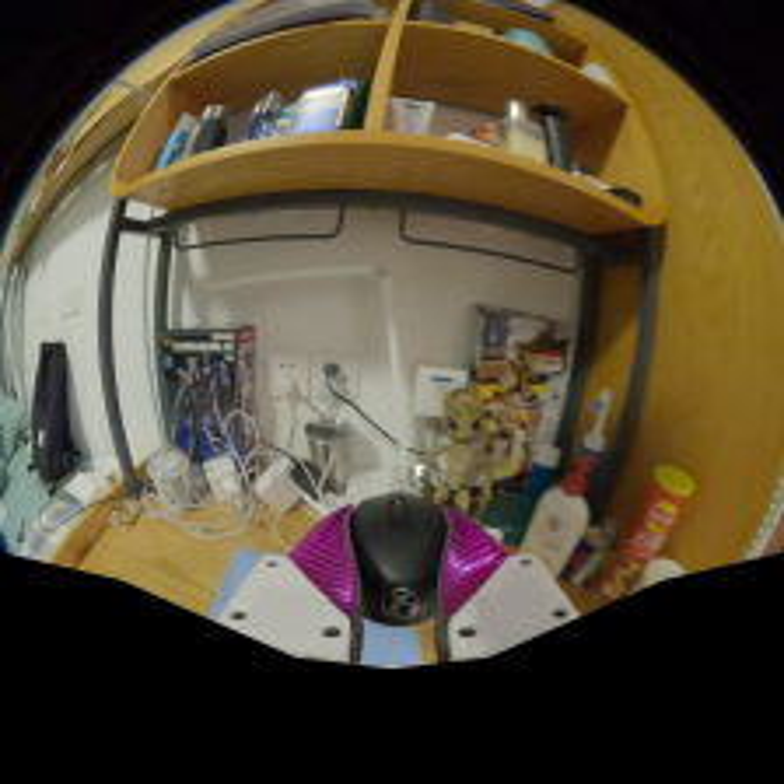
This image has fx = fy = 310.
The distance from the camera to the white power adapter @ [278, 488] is 0.47m.
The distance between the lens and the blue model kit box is 0.49m.
